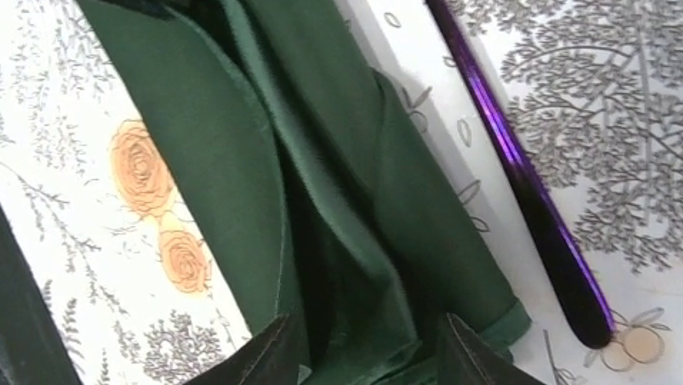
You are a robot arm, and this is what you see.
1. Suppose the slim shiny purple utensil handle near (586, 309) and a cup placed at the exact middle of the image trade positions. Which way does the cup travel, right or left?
right
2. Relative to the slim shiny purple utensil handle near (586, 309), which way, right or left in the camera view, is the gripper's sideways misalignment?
left
